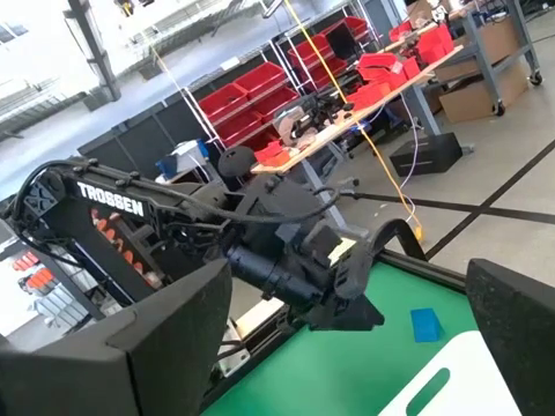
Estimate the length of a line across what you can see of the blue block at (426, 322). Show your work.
Physical span ~ 3.9 cm
Edge pixels: (424, 309), (429, 341)
Span in pixels = sqrt((429 - 424)**2 + (341 - 309)**2) = 32 px
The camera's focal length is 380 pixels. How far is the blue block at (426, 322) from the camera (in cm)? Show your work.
Depth = focal length * physical span / span in pixels = 380 * 3.9 / 32 = 46.3 cm
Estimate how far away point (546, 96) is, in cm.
301.6
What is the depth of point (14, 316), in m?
4.42
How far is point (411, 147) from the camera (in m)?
3.12
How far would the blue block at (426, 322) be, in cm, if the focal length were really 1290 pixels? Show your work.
Depth = focal length * physical span / span in pixels = 1290 * 3.9 / 32 = 157.2 cm
